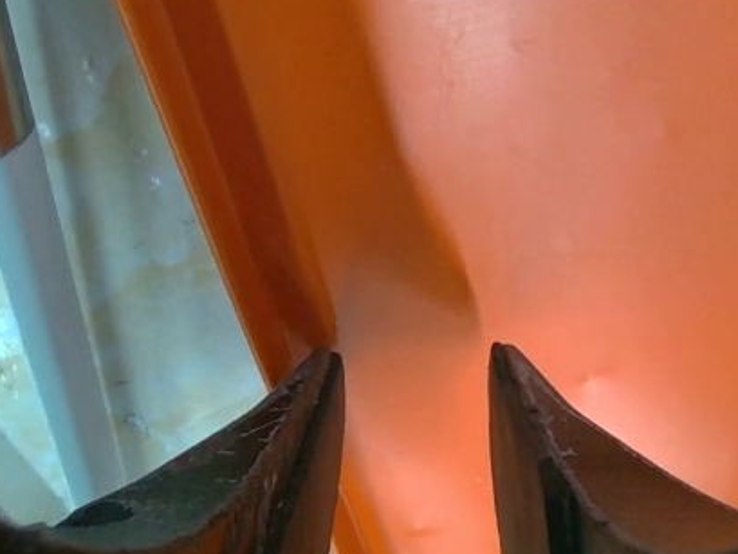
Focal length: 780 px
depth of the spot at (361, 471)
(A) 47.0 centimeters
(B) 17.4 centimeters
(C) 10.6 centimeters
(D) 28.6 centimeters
B

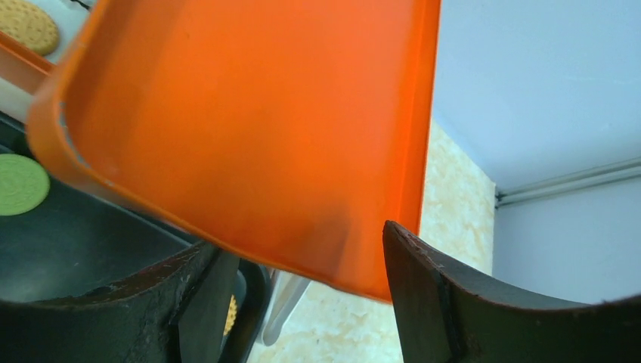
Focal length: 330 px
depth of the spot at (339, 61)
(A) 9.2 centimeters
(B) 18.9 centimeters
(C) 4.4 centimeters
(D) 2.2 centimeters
B

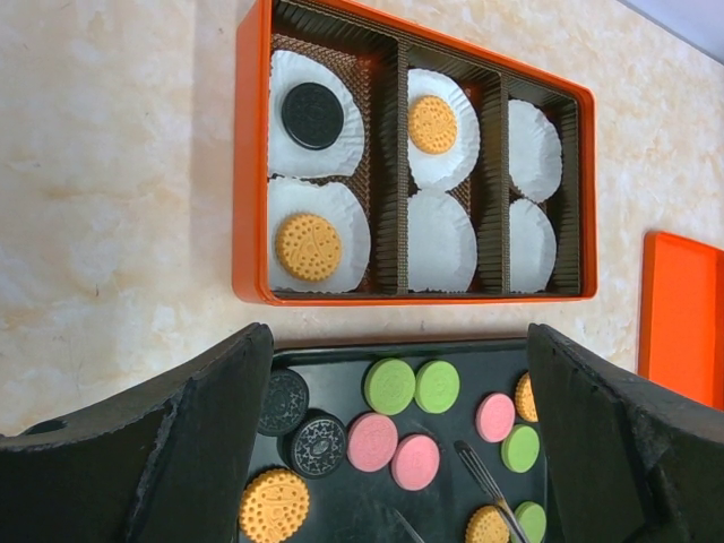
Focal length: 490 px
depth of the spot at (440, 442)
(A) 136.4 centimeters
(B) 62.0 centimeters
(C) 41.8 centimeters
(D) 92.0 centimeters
C

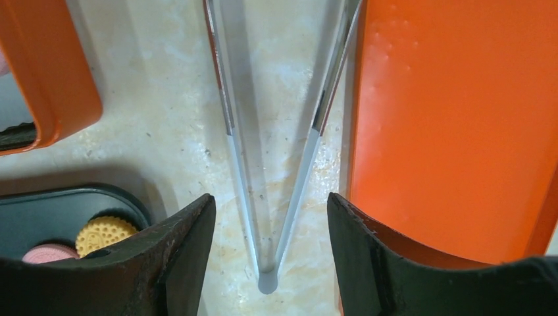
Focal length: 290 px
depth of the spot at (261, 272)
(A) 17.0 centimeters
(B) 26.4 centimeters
B

